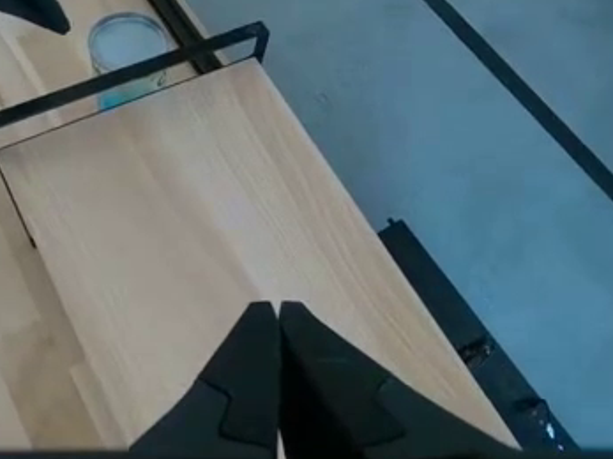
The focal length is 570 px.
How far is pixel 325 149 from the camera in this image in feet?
5.28

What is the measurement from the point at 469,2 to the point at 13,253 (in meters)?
1.88

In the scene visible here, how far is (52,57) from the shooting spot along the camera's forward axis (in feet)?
1.82

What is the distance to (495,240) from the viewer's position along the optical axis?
1.61m

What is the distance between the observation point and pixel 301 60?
1.73 meters

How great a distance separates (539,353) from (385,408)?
1.56m

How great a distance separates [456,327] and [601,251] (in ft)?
3.12

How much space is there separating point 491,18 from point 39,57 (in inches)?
68.78

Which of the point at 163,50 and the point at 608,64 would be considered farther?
the point at 608,64

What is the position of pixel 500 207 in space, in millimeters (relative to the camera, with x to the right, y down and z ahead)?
(518, -60, 1661)

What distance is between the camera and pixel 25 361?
426 millimetres

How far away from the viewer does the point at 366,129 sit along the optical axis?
5.487ft

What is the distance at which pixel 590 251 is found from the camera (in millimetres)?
1670

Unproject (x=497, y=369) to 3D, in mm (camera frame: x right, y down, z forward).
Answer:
(278, 209, 903)

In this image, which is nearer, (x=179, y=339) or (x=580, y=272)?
(x=179, y=339)

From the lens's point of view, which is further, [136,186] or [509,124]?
[509,124]

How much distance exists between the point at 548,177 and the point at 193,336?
1.61 metres

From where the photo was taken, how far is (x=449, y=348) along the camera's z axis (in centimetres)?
35.8

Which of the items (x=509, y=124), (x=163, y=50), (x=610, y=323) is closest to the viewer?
(x=163, y=50)

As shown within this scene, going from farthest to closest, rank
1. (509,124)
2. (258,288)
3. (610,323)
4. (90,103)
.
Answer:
(509,124), (610,323), (90,103), (258,288)

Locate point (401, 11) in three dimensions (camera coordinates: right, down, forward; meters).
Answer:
(0.296, -0.701, 1.907)

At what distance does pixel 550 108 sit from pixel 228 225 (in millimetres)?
1730

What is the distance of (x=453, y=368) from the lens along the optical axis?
1.157 ft
